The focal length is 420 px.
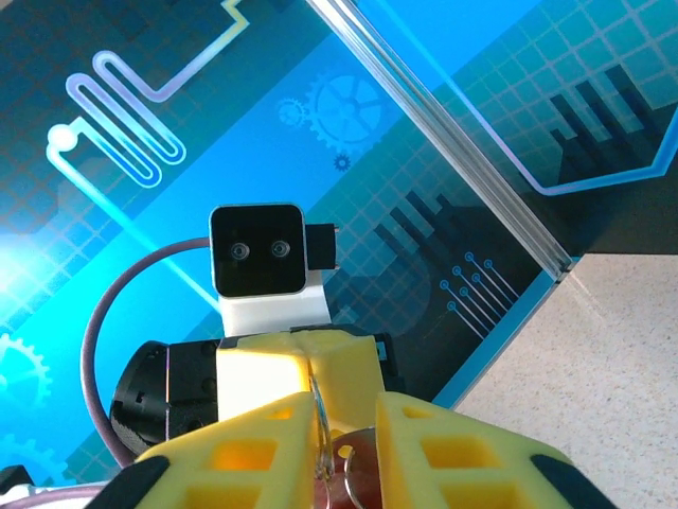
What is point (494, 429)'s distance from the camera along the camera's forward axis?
0.071 metres

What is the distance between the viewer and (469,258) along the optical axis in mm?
794

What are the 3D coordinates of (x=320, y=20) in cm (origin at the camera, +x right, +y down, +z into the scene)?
(-3.5, -41.6, 72.0)

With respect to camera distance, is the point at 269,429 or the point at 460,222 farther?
the point at 460,222

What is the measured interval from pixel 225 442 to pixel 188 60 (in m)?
0.734

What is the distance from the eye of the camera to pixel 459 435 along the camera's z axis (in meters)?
0.071

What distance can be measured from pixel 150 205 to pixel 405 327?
48.6 centimetres

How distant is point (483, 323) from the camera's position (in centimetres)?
80.5

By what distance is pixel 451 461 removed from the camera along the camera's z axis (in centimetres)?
7.1

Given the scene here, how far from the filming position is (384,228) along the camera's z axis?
2.484 feet

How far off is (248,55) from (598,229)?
651 millimetres

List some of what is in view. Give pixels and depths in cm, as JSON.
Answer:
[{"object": "red key", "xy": [358, 479], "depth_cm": 9.5}]

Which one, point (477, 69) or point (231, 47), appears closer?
point (477, 69)

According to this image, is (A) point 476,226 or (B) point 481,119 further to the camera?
(A) point 476,226

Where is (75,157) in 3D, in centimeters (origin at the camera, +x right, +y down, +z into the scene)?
(-41.0, -15.7, 63.6)

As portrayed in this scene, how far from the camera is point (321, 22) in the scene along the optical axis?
2.364 ft

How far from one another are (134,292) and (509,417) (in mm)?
606

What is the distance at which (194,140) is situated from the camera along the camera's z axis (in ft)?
2.226
